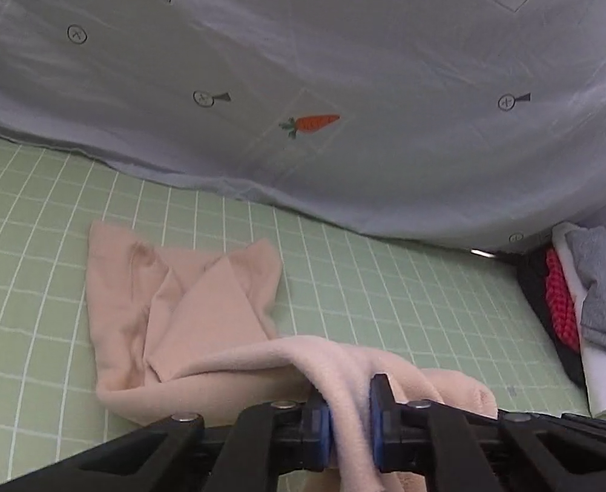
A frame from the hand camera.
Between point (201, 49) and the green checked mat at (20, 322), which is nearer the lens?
the green checked mat at (20, 322)
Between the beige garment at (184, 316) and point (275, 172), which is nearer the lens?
the beige garment at (184, 316)
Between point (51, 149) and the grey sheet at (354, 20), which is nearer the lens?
the grey sheet at (354, 20)
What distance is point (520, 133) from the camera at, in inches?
23.8 in
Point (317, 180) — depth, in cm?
65.4 cm
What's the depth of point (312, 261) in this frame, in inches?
24.0 in
